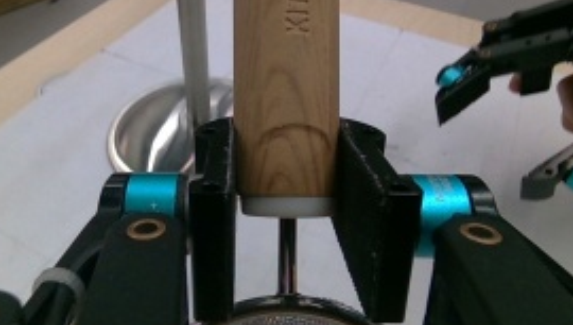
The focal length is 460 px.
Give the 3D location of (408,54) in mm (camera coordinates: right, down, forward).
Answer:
(124, -112, 483)

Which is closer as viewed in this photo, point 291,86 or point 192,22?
point 291,86

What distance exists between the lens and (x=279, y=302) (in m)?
0.092

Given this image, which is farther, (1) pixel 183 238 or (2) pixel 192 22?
(2) pixel 192 22

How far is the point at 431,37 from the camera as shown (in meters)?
0.540

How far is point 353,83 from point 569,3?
19.1 centimetres

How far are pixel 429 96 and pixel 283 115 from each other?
1.254 feet

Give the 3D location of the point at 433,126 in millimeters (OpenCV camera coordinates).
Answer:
(125, -32, 410)

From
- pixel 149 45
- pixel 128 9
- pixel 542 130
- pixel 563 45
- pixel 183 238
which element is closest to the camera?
pixel 183 238

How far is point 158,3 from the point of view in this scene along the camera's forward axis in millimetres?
546

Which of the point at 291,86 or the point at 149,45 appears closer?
the point at 291,86

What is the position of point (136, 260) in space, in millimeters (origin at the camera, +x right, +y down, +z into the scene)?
(-21, 13, 63)

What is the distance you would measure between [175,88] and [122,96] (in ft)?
0.160

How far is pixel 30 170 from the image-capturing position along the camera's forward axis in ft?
1.086

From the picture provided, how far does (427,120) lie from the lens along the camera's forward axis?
1.361 feet

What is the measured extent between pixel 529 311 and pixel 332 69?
49mm

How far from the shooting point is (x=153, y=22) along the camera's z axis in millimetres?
486

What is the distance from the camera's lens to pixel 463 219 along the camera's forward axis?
7.4 centimetres

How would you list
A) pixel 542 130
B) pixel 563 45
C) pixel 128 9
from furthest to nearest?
pixel 128 9 → pixel 542 130 → pixel 563 45

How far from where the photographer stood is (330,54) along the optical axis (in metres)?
0.085

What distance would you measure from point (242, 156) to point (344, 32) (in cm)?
44.6

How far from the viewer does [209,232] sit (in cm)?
7.6

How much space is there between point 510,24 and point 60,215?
0.318m
